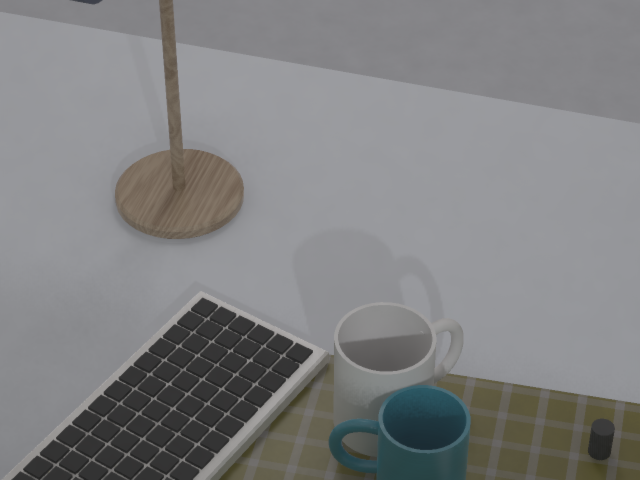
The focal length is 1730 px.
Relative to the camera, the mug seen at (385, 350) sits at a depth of 136 cm.
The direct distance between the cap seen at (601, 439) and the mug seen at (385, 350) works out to 18 cm.
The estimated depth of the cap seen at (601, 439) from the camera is 132 cm.
